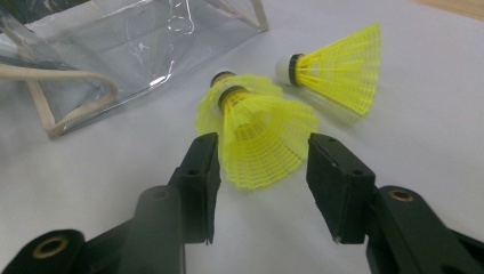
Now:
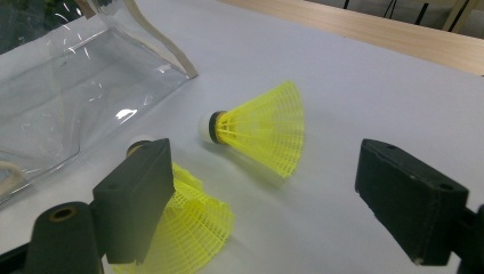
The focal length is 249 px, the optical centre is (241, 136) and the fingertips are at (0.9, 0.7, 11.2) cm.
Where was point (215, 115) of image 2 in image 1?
[294, 57]
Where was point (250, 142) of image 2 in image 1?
[328, 82]
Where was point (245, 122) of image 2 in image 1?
[326, 63]
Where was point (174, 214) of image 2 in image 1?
[254, 133]
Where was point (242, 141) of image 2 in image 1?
[320, 81]
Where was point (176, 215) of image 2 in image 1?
[256, 135]
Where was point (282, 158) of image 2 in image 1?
[356, 100]
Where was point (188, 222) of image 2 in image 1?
[268, 142]
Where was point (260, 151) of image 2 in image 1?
[337, 90]
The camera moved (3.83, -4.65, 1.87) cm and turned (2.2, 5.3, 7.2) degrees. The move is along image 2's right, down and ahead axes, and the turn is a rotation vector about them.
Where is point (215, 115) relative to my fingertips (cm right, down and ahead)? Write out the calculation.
Same point in image 1: (294, 57)
Lens distortion: small
With the camera's turn undone = (294, 57) rotated by (-2.2, -5.3, -7.2) degrees = (261, 64)
Disparity in y = 64 − 115 = -51 px
Pixels from centre = 64 − 136 = -72 px
Depth = (focal length × move down − pixels from centre × move ahead) ÷ disparity = (249 × (-4.65) − (-72) × 1.87) ÷ (-51) = (-1157.85 − (-134.64)) ÷ (-51) = -1023.21 ÷ (-51) = 20.1 cm
Right of the camera = (x − centre x) × depth ÷ focal length = (215 − 241) × 20.1 ÷ 249 = -2.1 cm
Down from the camera = (y − centre y) × depth ÷ focal length = (115 − 136) × 20.1 ÷ 249 = -1.7 cm
Offset = (right, down, depth) − fingertips = (-2.1, -1.7, 20.1) − (0.9, 0.7, 11.2) = (-3.0, -2.4, 8.9) cm
Between the fingers? no
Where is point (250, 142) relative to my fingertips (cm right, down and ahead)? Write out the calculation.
Same point in image 1: (328, 82)
Lens distortion: small
With the camera's turn undone = (328, 82) rotated by (-2.2, -5.3, -7.2) degrees = (296, 85)
Disparity in y = 85 − 142 = -57 px
Pixels from centre = 85 − 136 = -51 px
Depth = (focal length × move down − pixels from centre × move ahead) ÷ disparity = (249 × (-4.65) − (-51) × 1.87) ÷ (-57) = (-1157.85 − (-95.37)) ÷ (-57) = -1062.48 ÷ (-57) = 18.6 cm
Right of the camera = (x − centre x) × depth ÷ focal length = (250 − 241) × 18.6 ÷ 249 = 0.7 cm
Down from the camera = (y − centre y) × depth ÷ focal length = (142 − 136) × 18.6 ÷ 249 = 0.4 cm
Offset = (right, down, depth) − fingertips = (0.7, 0.4, 18.6) − (0.9, 0.7, 11.2) = (-0.2, -0.3, 7.4) cm
Between the fingers? no
